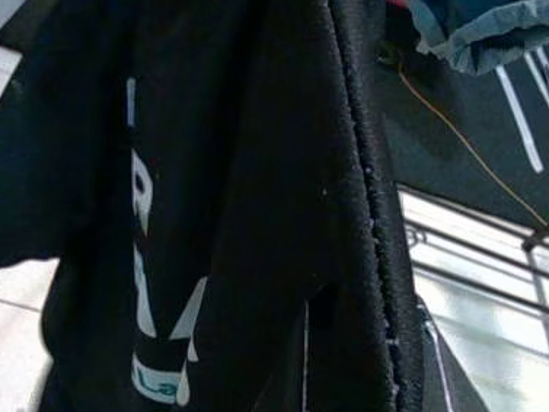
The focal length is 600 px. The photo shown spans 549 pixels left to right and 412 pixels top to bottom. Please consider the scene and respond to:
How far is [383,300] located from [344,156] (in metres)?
0.021

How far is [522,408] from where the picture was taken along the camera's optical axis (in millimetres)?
1145

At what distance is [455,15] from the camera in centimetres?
70.1

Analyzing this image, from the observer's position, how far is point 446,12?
0.725 metres

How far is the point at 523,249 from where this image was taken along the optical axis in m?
1.529

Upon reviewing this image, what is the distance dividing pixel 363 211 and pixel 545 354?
140.0 centimetres

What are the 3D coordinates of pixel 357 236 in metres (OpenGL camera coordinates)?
(0.010, -0.004, -0.073)

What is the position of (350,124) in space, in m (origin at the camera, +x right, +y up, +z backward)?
(0.010, 0.011, -0.082)

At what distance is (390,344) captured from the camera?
0.222 ft

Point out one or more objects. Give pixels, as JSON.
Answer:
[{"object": "black cloth", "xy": [230, 211]}]

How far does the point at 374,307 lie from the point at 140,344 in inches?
7.19

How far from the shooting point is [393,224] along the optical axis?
0.243ft

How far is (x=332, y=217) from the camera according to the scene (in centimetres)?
7.8

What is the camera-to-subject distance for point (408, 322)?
70 mm
